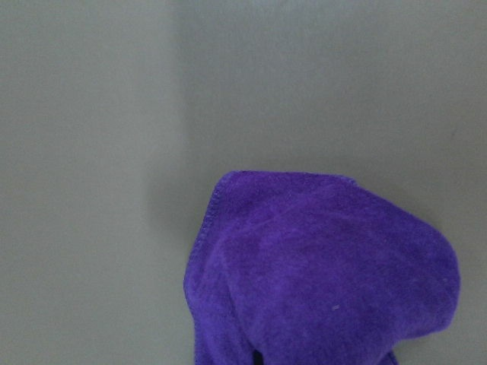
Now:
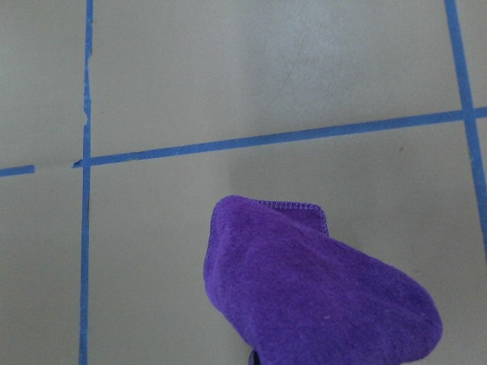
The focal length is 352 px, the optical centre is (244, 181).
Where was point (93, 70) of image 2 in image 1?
out of view
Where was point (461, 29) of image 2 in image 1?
out of view
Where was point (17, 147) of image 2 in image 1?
out of view
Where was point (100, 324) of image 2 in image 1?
out of view
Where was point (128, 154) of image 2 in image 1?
out of view
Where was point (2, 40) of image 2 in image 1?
out of view
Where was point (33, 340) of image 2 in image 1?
out of view
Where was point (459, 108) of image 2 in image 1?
out of view
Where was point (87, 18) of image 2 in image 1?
out of view
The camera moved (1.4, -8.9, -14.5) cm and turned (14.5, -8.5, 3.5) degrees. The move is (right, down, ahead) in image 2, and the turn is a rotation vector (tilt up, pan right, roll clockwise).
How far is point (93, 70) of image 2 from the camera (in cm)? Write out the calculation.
Same point in image 1: out of view, so can't triangulate
Depth by eye ≈ 42.6 cm
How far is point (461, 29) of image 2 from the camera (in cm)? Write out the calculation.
Same point in image 1: out of view, so can't triangulate
Depth by eye ≈ 33.8 cm
